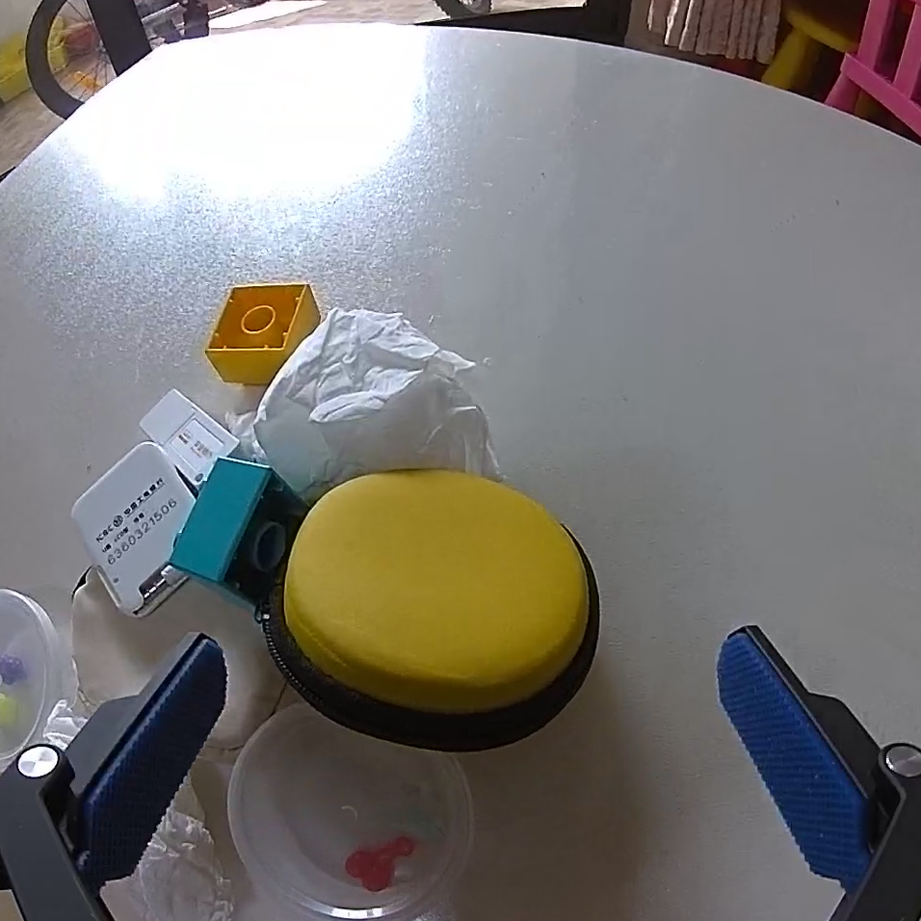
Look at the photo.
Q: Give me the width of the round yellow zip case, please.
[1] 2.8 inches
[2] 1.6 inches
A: [1]
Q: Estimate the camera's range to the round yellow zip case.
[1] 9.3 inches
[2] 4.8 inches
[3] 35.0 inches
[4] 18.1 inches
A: [2]
